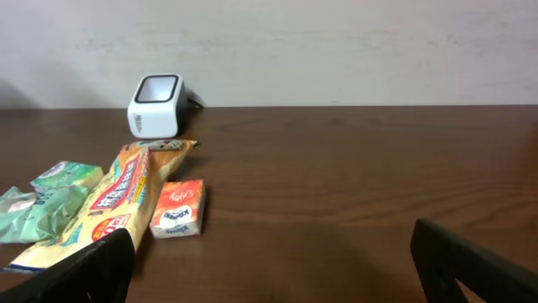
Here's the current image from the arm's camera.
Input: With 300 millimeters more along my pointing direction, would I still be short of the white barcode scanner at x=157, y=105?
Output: yes
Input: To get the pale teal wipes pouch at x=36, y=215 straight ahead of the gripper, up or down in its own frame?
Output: Move down.
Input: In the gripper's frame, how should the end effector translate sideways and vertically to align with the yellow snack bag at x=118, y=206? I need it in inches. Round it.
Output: Move the gripper 6 inches left and 4 inches down.
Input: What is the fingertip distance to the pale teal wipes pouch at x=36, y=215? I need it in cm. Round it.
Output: Around 31 centimeters, I'd say.
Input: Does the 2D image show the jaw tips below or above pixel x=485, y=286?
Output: In the 2D image, the jaw tips are above pixel x=485, y=286.
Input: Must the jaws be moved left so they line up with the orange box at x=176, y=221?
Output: yes
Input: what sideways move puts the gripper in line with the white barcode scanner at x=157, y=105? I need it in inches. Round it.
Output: Estimate: 8 inches left.
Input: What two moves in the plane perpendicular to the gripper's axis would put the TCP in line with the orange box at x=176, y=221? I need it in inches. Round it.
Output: The alignment correction needed for the orange box at x=176, y=221 in the gripper frame is 4 inches left and 5 inches down.
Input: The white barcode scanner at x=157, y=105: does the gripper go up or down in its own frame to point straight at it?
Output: It's down in the gripper's frame.
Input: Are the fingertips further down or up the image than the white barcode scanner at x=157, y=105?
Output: In the image, the fingertips appear further down.
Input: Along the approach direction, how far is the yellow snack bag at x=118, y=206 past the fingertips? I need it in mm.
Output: 171 millimeters in the pointing direction.
